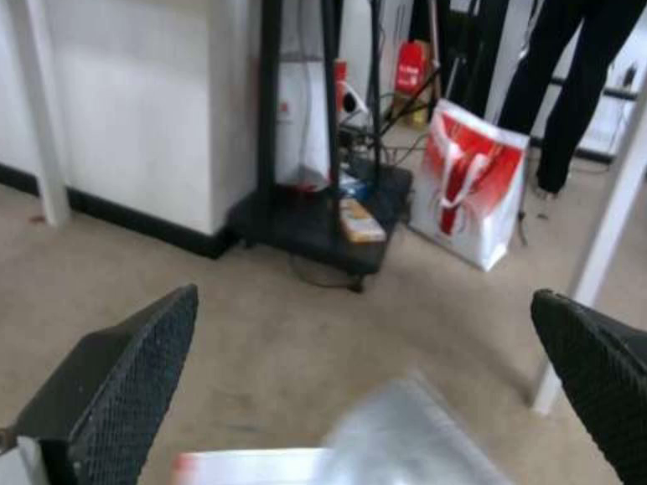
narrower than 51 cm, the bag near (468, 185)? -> Yes.
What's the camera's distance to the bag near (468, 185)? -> The bag near (468, 185) appears at a camera distance of 114.2 cm.
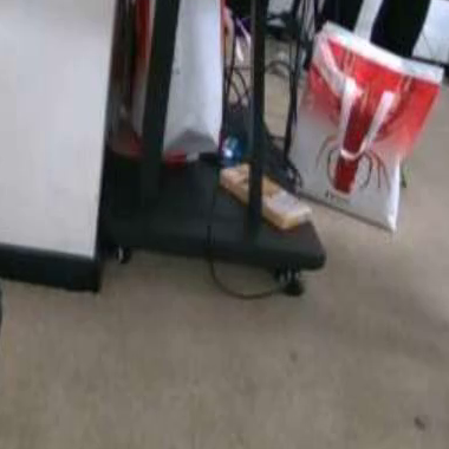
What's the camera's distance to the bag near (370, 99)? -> The bag near (370, 99) appears at a camera distance of 129.0 cm.
